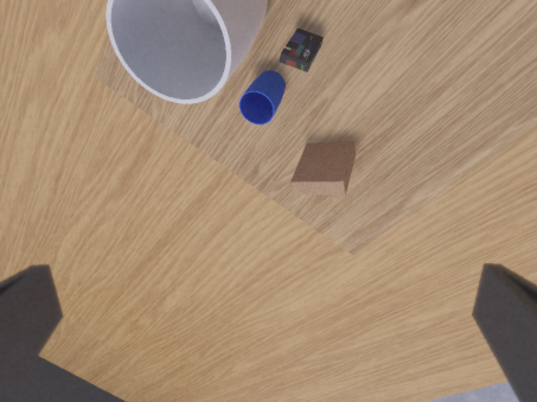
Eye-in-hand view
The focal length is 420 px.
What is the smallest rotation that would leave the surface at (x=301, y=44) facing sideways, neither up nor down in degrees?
~0°
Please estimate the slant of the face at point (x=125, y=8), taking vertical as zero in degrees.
~0°
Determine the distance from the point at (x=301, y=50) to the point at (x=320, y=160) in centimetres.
~12.2 centimetres
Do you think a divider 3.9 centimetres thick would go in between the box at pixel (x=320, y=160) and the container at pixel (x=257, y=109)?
yep
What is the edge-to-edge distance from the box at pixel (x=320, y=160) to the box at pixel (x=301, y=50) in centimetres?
~10.8 centimetres
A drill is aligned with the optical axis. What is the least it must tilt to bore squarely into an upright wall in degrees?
~46°
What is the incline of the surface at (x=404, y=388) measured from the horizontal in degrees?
~0°
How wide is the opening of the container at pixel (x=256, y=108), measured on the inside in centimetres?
~3.4 centimetres
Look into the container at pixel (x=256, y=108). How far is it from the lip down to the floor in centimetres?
~5.2 centimetres
